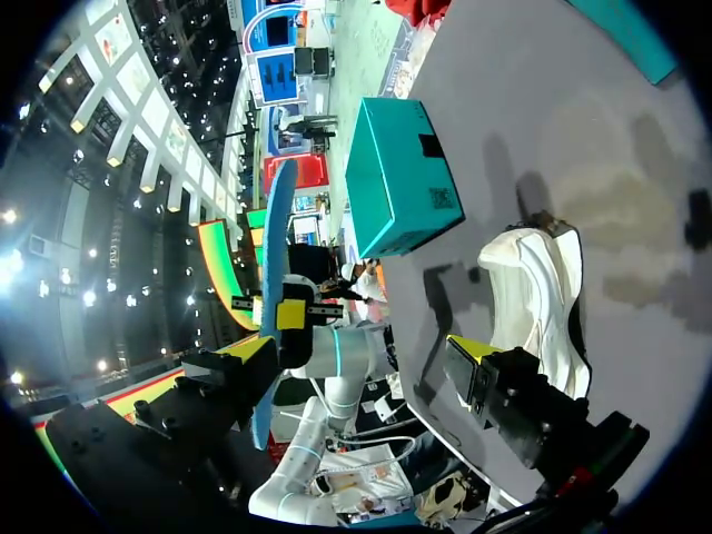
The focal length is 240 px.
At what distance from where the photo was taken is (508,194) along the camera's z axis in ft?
0.926

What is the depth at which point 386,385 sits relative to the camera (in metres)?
2.391

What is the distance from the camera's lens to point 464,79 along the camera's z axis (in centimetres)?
29.5

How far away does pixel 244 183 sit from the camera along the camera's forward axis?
7.942 m

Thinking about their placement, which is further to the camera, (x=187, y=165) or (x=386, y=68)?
(x=187, y=165)

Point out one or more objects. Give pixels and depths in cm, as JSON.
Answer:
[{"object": "insole", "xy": [274, 302], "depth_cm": 16.7}, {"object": "shoe", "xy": [535, 289], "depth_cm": 16.8}]

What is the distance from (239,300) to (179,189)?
7570 mm

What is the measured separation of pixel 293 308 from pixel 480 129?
373 mm

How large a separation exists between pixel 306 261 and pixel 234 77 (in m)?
8.293

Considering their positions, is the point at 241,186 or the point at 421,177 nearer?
the point at 421,177

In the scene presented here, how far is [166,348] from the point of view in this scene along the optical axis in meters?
4.543

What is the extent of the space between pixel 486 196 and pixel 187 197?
8324 millimetres

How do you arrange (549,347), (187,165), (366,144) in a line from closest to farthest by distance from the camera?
(549,347) → (366,144) → (187,165)

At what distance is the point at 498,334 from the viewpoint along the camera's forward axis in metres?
0.228

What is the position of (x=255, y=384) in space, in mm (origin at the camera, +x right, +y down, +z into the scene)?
(-44, 55, 84)

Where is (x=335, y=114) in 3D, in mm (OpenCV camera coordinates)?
(-600, -3655, 5248)

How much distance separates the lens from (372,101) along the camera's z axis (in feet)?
1.398

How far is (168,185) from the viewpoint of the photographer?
5122 mm
